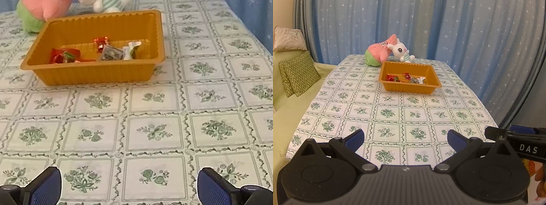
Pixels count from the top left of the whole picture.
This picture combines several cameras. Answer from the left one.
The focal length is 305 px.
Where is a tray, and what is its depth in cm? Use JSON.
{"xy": [96, 69], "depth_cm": 55.5}
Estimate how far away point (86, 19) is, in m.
0.689
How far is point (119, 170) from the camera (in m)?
0.419
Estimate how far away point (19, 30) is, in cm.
85.6
